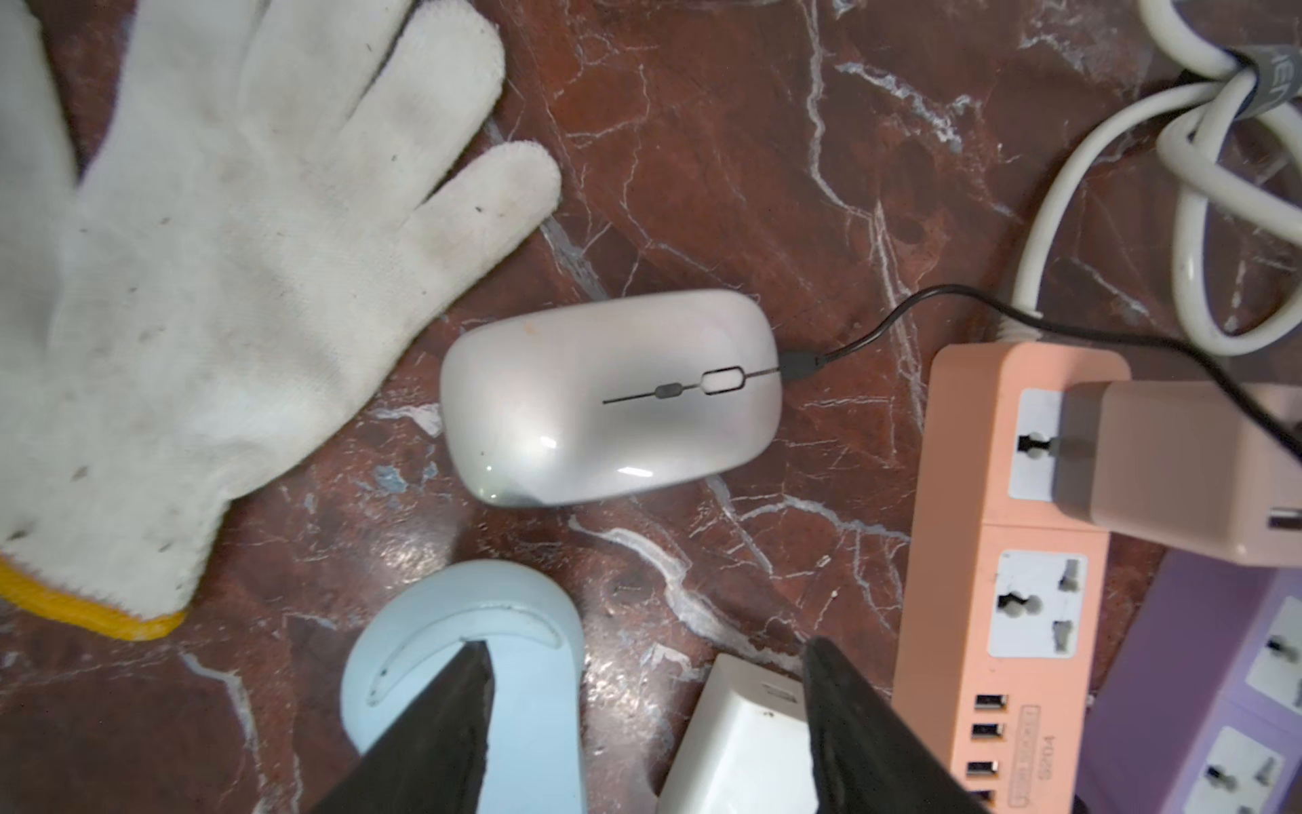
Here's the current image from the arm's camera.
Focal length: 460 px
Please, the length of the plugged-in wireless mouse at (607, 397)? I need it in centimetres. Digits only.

10.6

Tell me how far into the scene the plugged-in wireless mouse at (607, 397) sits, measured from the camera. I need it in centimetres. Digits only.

13.6

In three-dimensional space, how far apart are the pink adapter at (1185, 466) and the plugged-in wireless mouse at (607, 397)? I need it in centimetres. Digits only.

14.9

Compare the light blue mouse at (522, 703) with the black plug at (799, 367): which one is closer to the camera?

light blue mouse

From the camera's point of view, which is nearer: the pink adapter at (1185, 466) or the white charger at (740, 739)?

pink adapter

